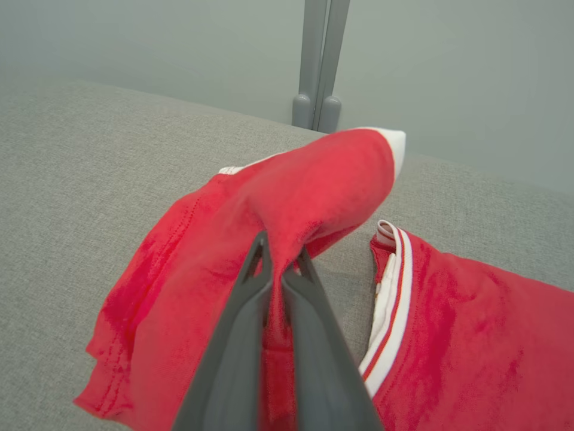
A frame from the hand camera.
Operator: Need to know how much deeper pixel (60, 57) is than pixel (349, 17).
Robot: 18.1 centimeters
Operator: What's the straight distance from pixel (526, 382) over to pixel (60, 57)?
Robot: 94.3 centimeters
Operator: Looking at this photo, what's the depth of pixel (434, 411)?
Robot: 16.8 centimeters
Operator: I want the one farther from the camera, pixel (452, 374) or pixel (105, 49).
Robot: pixel (105, 49)
